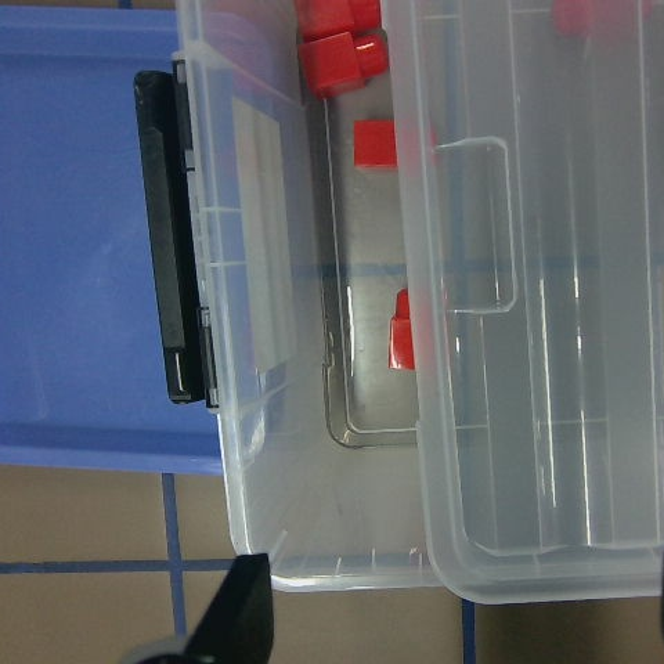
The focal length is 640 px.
how long is the thing, the red block at (340, 62)
1. 5.8 cm
2. 3.6 cm
1
How much distance separates the camera from the red block at (340, 62)?
1. 43.1 cm
2. 24.1 cm
1
